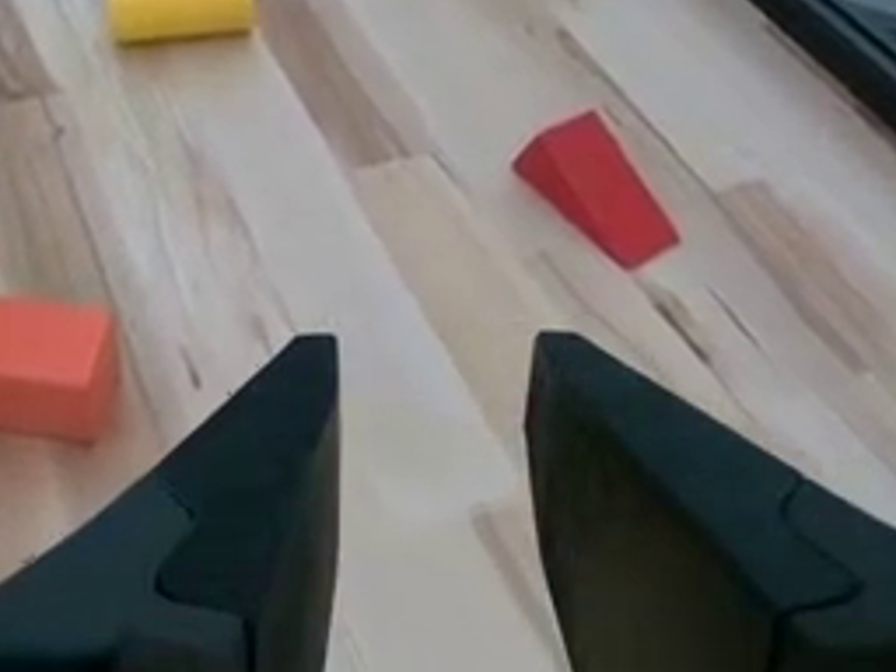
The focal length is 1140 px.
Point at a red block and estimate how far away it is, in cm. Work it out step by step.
Location: (575, 169)
Edge pixels: (545, 131), (664, 249)
Size in pixels = sqrt((664 - 545)^2 + (249 - 131)^2) = 168 px
True size: about 6.1 cm
Depth = focal length * true size / size in pixels = 1140 * 6.1 / 168 = 41.4 cm
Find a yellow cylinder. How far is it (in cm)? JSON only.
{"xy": [169, 5], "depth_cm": 48.1}
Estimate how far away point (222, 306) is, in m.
0.39
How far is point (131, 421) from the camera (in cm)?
35.3
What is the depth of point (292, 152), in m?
0.45
